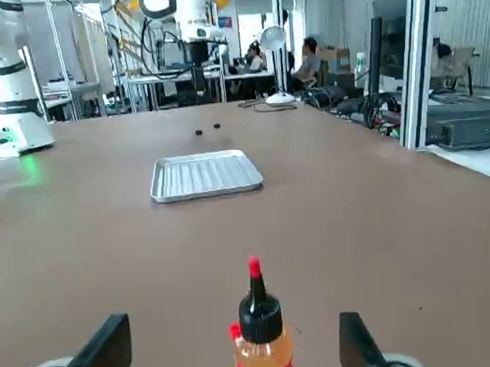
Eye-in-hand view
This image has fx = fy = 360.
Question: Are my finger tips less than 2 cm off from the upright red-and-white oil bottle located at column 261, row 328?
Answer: no

